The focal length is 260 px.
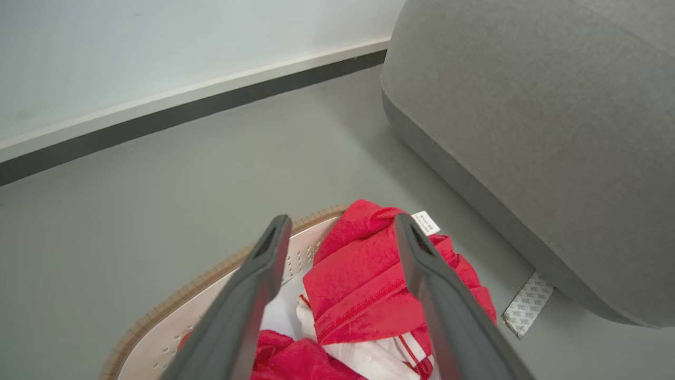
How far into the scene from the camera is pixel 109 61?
368mm

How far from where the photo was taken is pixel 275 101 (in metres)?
0.593

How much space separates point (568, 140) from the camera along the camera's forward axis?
11.00 inches

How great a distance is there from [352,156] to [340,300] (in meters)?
0.345

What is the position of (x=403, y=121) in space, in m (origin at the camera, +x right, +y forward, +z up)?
(0.123, 0.491, 0.156)

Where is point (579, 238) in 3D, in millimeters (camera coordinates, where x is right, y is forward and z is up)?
(303, 312, -46)

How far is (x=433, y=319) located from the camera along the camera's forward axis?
0.070 meters

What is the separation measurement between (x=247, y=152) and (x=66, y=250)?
317 millimetres

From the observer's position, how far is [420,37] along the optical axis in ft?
1.256

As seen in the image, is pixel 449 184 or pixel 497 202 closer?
pixel 497 202

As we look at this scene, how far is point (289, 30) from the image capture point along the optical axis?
496 mm

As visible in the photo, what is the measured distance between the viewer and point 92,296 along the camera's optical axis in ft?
1.100

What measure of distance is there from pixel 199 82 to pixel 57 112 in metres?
0.220

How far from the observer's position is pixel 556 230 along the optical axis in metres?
0.332

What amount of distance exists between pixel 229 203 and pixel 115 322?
8.73 inches

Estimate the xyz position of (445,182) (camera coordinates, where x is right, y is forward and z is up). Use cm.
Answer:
(21.6, 52.0, 3.9)

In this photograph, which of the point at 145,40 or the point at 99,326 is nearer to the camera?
the point at 99,326

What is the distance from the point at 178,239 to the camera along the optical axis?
0.394 metres

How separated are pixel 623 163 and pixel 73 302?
2.234ft

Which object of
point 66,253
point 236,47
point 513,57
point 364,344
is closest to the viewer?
point 364,344

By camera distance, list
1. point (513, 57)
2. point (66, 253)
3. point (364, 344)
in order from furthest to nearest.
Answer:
point (66, 253) > point (513, 57) > point (364, 344)

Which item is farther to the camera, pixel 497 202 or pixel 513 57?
pixel 497 202

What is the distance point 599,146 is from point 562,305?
0.974ft
